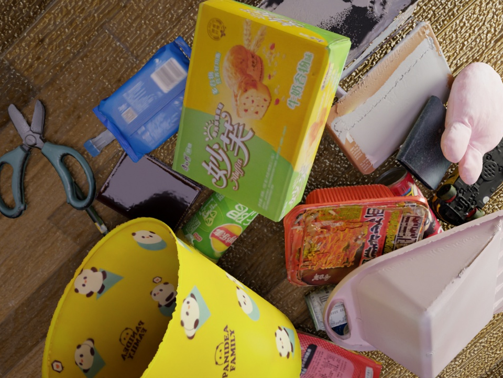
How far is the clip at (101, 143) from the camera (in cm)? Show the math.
Endpoints: (87, 152), (110, 131)
Physical span ≈ 4.2 cm
Span in the image = sqrt((110 - 87)^2 + (152 - 131)^2) = 31 px
Focal length ≈ 480 px
Depth = focal length * physical span / span in the image = 480 * 4.2 / 31 = 65.0 cm
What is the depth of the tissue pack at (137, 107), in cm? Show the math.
Endpoints: (84, 146), (191, 51)
Physical span ≈ 18.8 cm
Span in the image = sqrt((191 - 84)^2 + (146 - 51)^2) = 143 px
Depth = focal length * physical span / span in the image = 480 * 18.8 / 143 = 63.1 cm
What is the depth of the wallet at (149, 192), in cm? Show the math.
Endpoints: (112, 170), (184, 215)
Physical span ≈ 12.1 cm
Span in the image = sqrt((184 - 112)^2 + (215 - 170)^2) = 85 px
Depth = focal length * physical span / span in the image = 480 * 12.1 / 85 = 68.3 cm
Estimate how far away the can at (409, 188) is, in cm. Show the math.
Endpoints: (386, 170), (440, 232)
Physical span ≈ 12.0 cm
Span in the image = sqrt((440 - 386)^2 + (232 - 170)^2) = 82 px
Depth = focal length * physical span / span in the image = 480 * 12.0 / 82 = 70.2 cm
